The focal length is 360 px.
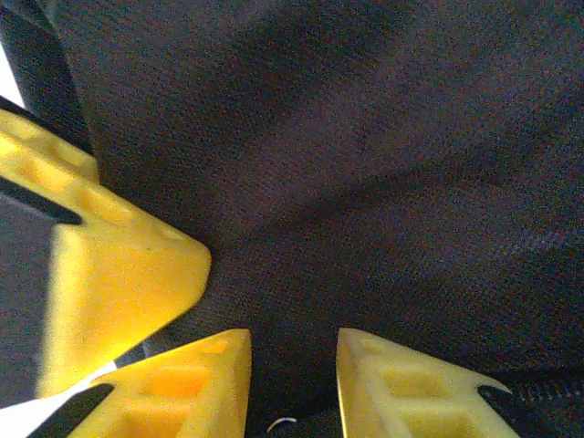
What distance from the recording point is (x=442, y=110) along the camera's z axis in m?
0.09

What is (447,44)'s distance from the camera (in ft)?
0.28

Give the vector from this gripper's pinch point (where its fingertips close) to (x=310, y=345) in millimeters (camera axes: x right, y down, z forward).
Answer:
(5, 3, 9)

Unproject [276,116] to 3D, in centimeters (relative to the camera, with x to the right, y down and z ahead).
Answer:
(-0.3, -2.6, 9.2)

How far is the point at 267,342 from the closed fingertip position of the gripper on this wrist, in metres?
0.01

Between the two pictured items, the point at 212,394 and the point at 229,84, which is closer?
the point at 212,394

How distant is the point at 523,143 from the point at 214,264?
8.6cm

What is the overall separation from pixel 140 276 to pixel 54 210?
0.071 feet

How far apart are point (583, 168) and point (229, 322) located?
101 mm

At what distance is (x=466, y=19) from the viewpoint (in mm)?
86

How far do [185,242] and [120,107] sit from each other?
0.127ft

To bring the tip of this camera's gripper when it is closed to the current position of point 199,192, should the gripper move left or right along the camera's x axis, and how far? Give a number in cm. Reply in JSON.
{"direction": "left", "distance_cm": 2.6}

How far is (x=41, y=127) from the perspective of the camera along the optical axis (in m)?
0.09

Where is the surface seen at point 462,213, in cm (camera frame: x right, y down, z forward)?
(4.6, -0.1, 9.4)

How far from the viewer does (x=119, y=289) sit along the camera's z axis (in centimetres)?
7.1

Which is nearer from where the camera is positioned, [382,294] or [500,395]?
[500,395]

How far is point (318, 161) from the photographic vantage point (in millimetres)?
93

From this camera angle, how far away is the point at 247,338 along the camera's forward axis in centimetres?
8.7

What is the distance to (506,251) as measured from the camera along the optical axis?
0.09 metres

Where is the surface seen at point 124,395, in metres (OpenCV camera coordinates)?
(-0.028, 0.030, 0.060)

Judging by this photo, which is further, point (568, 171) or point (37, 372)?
point (568, 171)

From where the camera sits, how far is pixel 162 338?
10.3 cm

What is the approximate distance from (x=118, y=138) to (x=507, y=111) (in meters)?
0.10
